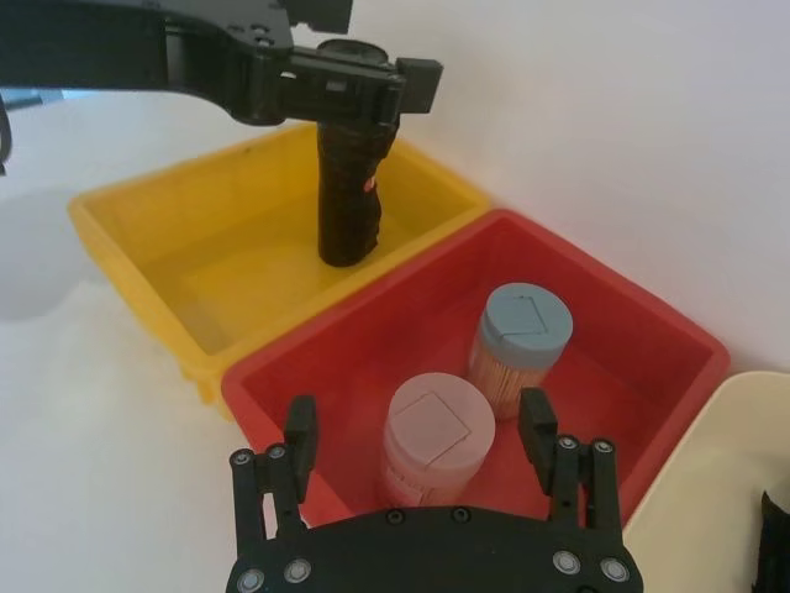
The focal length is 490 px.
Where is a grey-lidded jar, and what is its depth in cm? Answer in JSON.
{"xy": [525, 330], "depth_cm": 28.8}
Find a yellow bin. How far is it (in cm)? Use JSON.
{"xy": [204, 241], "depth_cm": 43.7}
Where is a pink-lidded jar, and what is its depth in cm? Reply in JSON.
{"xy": [417, 433], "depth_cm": 24.2}
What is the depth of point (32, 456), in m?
0.30
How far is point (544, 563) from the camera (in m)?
0.10
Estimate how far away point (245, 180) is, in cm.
43.5
